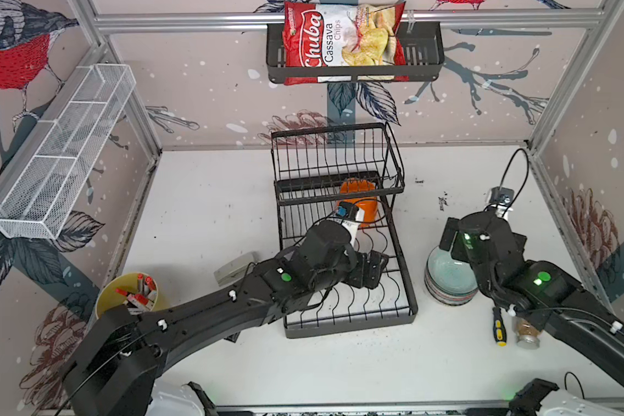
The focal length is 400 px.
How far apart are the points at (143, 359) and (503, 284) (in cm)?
47.2
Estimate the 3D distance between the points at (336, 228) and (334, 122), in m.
0.639
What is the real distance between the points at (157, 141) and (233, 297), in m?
0.872
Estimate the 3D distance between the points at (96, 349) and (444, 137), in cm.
109.1
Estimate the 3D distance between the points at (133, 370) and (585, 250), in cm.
108.5
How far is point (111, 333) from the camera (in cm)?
43.5
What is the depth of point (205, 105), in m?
1.162
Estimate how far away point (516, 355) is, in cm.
84.1
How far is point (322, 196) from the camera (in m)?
0.794
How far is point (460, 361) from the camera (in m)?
0.834
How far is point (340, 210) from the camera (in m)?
0.704
